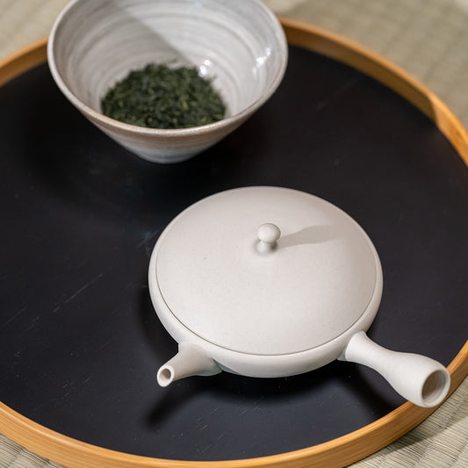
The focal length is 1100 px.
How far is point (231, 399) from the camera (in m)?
0.578
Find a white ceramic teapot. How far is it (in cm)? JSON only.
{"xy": [276, 292], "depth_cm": 55.2}
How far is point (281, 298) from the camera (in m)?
0.551
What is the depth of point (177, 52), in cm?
72.4
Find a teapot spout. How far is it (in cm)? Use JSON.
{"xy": [187, 364], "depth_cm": 54.2}
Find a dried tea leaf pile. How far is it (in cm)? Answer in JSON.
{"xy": [163, 98], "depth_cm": 67.8}
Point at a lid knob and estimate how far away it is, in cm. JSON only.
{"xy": [268, 237], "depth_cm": 54.4}
